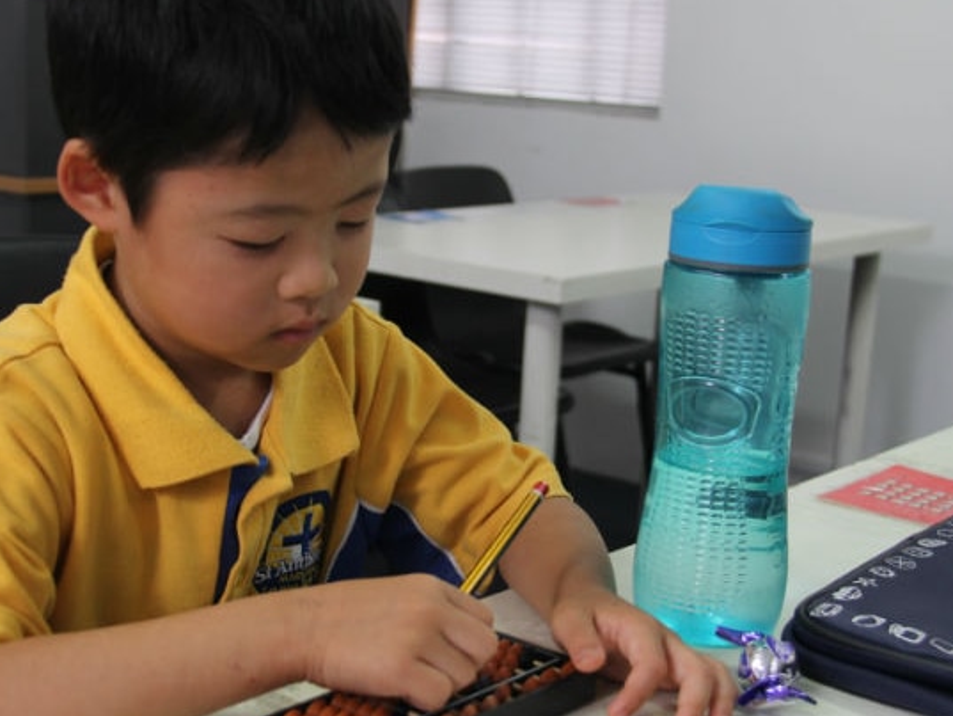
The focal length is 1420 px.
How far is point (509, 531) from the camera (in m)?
0.821
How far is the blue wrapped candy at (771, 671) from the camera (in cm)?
76.0
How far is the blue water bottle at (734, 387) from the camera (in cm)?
82.7
